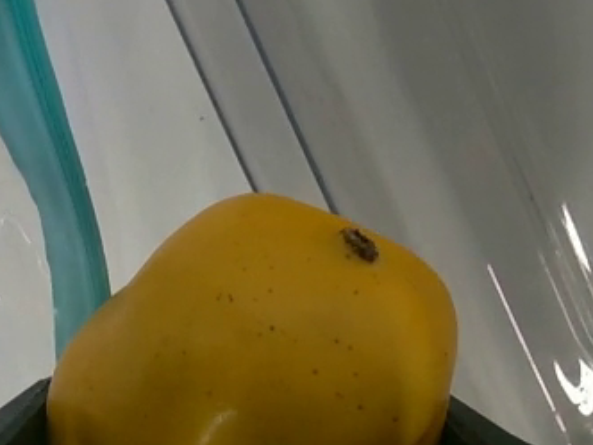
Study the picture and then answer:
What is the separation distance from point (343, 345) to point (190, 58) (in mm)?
201

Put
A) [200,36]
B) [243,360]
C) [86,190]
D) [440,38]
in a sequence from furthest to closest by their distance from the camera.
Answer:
1. [86,190]
2. [200,36]
3. [440,38]
4. [243,360]

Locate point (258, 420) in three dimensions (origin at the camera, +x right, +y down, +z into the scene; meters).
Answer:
(-0.006, 0.028, 0.097)

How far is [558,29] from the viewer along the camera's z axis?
0.244 metres

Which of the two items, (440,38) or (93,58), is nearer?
(440,38)

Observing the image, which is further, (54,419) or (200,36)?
(200,36)

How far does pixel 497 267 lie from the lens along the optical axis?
25.8 centimetres

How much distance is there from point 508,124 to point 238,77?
99 millimetres

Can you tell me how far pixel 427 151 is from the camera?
0.849ft

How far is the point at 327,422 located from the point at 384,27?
18.7 cm

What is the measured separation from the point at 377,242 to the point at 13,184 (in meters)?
0.238

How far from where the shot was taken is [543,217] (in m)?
0.252

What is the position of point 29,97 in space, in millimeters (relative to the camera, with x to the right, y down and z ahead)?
(-111, -52, 291)

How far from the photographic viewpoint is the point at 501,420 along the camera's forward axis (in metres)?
0.265

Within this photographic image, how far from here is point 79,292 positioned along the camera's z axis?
11.90 inches

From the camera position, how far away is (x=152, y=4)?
0.277 m

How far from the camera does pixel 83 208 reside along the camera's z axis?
0.296 metres

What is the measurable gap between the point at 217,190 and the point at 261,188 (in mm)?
19

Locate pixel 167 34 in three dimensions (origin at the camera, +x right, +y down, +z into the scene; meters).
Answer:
(-0.051, -0.072, 0.277)

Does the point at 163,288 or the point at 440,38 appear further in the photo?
the point at 440,38

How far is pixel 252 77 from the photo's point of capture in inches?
10.67

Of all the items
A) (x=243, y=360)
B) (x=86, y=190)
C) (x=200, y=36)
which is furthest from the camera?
(x=86, y=190)

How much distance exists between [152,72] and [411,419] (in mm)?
213
